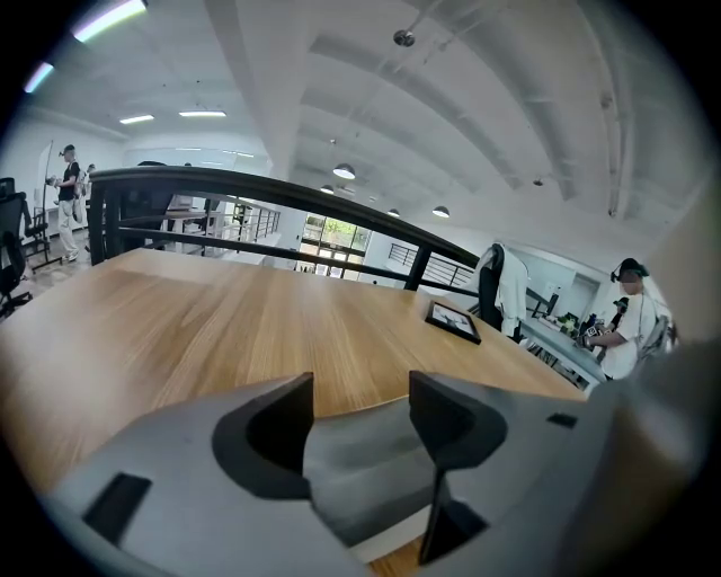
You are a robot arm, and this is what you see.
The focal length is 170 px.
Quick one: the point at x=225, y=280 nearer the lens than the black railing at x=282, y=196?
yes
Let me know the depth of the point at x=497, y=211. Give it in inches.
144.7 inches
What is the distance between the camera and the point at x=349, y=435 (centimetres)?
12.1 centimetres
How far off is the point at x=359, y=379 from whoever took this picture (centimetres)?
18.8 centimetres
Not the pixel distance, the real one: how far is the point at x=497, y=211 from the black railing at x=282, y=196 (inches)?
213.9 inches
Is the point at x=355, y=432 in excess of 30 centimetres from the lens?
no
